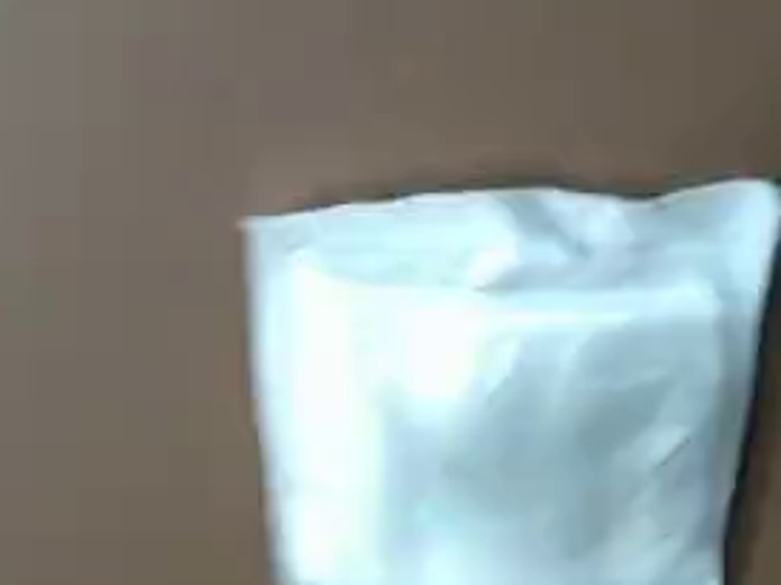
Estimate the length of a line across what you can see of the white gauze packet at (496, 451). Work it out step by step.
True size ≈ 8.9 cm
Edge pixels: (264, 462), (743, 441)
Size in pixels = √((743 - 264)² + (462 - 441)²) = 479 px
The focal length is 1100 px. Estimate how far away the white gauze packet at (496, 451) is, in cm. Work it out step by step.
Depth = focal length · true size / size in pixels = 1100 · 8.9 / 479 = 20.4 cm
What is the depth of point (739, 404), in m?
0.196
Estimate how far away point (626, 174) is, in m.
0.186
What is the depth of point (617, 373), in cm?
18.9
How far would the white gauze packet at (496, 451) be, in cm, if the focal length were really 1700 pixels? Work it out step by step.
Depth = focal length · true size / size in pixels = 1700 · 8.9 / 479 = 31.6 cm
